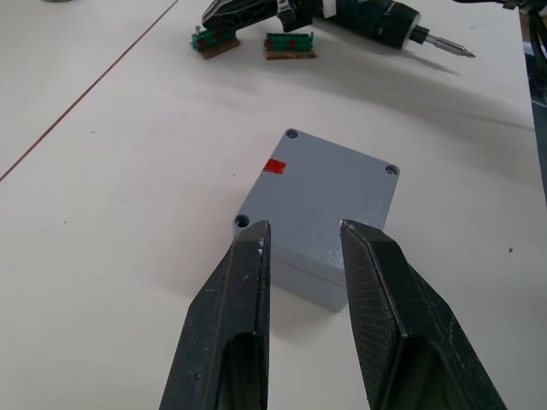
depth of the point at 252,45
Measure in millimetres. Number only.

348

depth of the point at 59,213
Measure in millimetres. Number only.

226

depth of the electric screwdriver at 375,20
Measure in millimetres. Number only.

336

depth of the point at 477,167
Measure in millimetres. Number only.

272

depth of the point at 368,179
Measure in millimetres. Number only.

183

depth of the point at 389,343
Measure in millimetres. Number only.

60

Is the point at 497,262 nearer than 300 mm to the camera or not? Write 1 for yes and 0 for no.

1

Distance of the point at 497,262 relative to the electric screwdriver at 375,20? Measure in millimetres. Number only.

256

